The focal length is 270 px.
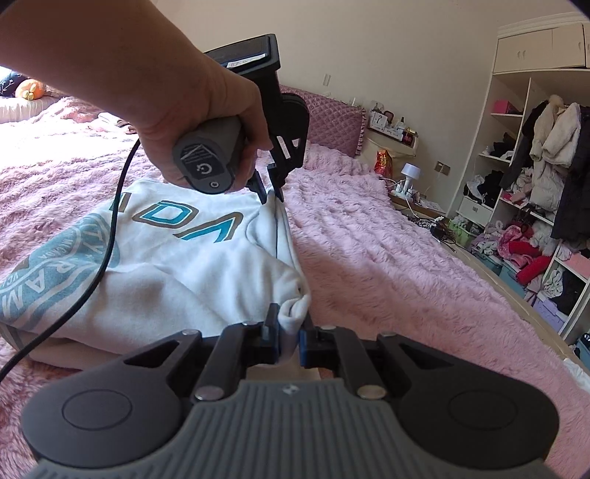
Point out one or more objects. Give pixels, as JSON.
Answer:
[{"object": "black cable", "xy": [113, 230]}]

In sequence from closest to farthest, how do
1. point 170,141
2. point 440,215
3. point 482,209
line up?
1. point 170,141
2. point 440,215
3. point 482,209

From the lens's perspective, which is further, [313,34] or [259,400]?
[313,34]

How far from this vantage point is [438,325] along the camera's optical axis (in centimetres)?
29.3

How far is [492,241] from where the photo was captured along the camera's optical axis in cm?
178.5

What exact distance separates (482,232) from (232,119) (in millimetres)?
2548

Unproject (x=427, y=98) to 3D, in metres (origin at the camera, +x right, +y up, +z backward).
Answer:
(1.212, 1.324, -1.954)

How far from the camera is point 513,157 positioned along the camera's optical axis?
1.683 meters

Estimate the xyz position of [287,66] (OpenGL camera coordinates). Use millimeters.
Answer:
(-27, 1467, -1876)

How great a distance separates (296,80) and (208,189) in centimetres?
218.4

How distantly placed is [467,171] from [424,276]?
2.468 meters

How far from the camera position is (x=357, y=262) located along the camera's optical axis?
0.402 metres

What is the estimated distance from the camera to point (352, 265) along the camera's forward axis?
1.285 feet

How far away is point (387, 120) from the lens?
192.0 cm

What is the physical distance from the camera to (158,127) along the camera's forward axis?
0.139 meters

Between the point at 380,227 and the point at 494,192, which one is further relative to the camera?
the point at 494,192

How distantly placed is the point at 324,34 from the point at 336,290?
7.604 feet

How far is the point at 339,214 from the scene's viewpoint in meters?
0.670
